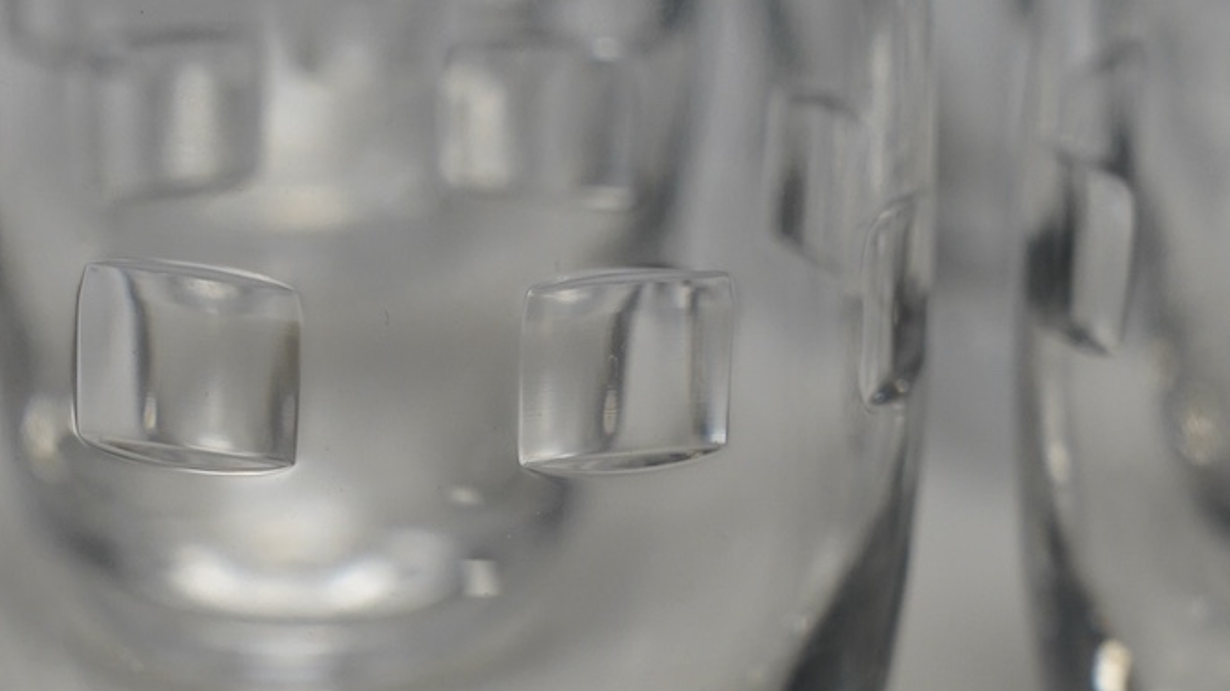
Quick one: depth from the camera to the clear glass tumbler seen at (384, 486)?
323 mm.
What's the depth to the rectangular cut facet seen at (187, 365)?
299 mm.
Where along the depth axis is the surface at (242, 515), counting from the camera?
357 mm.
